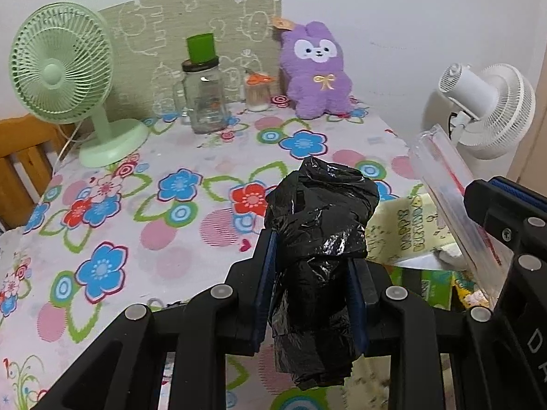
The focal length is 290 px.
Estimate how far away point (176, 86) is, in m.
0.597
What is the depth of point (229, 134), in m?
0.529
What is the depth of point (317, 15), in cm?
59.6
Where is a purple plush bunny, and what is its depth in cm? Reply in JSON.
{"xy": [316, 71], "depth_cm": 54.6}
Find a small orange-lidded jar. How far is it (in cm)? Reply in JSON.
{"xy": [255, 92], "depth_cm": 57.9}
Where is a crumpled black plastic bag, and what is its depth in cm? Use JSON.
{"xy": [319, 248], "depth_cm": 9.6}
